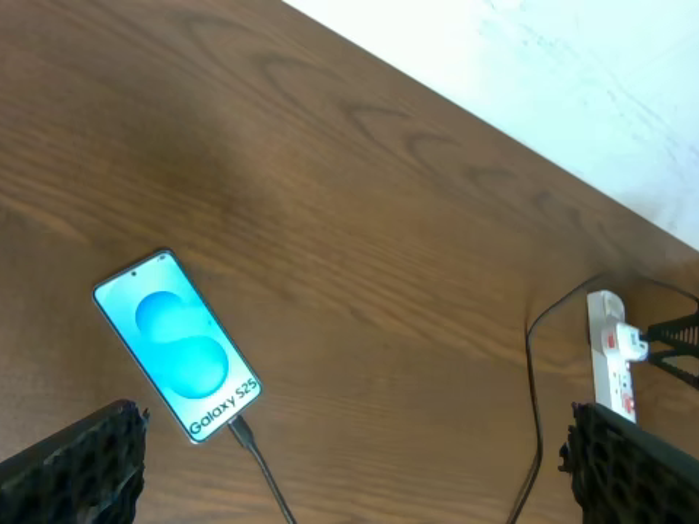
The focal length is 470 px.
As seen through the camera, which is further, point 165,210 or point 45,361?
point 165,210

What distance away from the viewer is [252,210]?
45.6 centimetres

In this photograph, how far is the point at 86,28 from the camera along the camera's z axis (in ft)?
1.374

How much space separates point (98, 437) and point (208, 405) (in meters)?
0.316

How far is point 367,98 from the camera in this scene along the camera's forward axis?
1.903ft

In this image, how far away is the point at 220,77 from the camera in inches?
18.82

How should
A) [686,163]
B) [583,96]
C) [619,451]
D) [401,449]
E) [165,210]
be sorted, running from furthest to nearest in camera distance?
1. [686,163]
2. [583,96]
3. [401,449]
4. [165,210]
5. [619,451]

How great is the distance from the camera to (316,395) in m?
0.438

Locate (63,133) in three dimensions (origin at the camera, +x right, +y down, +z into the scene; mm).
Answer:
(-232, -105, 384)

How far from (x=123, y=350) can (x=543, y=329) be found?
51.7 cm

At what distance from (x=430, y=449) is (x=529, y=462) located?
0.153m

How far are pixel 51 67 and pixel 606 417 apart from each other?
0.468 m

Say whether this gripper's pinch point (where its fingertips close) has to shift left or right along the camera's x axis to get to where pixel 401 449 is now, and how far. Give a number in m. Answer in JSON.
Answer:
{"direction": "right", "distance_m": 0.052}

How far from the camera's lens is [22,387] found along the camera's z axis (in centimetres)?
32.6

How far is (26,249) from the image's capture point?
349mm

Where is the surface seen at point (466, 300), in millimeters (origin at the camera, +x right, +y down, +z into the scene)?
(143, 47, 575)

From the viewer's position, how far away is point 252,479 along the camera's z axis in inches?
15.28

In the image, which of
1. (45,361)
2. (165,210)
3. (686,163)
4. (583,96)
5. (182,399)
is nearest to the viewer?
(45,361)

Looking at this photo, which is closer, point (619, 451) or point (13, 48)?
point (619, 451)

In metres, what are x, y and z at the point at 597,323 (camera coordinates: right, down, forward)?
(0.362, 0.090, 0.682)

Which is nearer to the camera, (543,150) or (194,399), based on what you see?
(194,399)

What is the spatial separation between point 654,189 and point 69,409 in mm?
896

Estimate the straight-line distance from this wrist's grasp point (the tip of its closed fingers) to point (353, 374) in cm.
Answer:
37.7

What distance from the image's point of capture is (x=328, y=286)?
18.79 inches

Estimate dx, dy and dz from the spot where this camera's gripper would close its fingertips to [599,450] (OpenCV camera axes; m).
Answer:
(0.044, -0.001, -0.013)

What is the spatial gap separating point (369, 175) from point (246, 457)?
32.3cm

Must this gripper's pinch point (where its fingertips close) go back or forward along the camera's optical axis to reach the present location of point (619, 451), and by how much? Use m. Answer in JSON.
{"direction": "back", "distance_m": 0.020}
